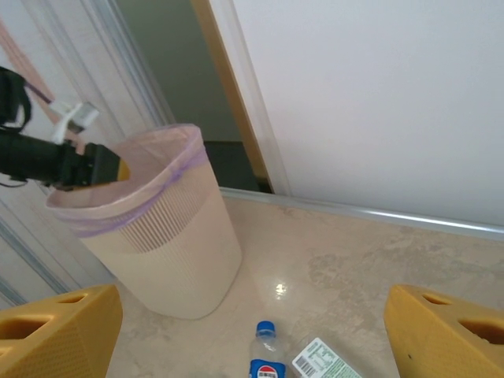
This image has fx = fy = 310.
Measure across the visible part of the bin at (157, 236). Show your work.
Actual span ≈ 24.5 cm
Edge pixels: (112, 272), (212, 171)
Span in the image = √((212 − 112)² + (272 − 171)²) = 142 px
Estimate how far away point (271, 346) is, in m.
0.462
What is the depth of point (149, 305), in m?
0.597
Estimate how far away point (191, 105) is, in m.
3.020
